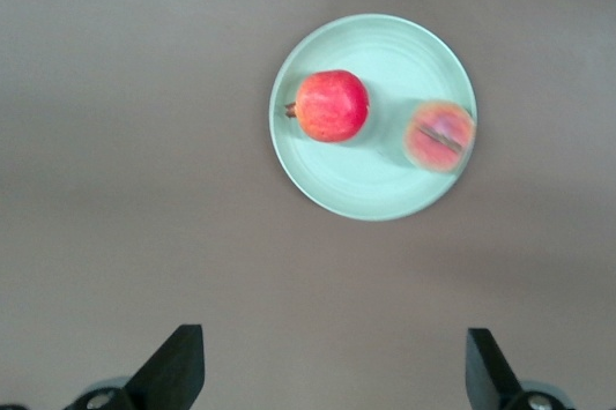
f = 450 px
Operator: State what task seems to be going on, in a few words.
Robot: moving fruit onto or off a plate
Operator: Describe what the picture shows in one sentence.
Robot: A pale green plate holding a pomegranate and a peach-like fruit sits on a plain grey surface, with two dark gripper fingers visible at the bottom edge.
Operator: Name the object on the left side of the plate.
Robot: a red pomegranate
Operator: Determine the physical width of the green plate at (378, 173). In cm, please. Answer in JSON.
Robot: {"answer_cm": 23.3}
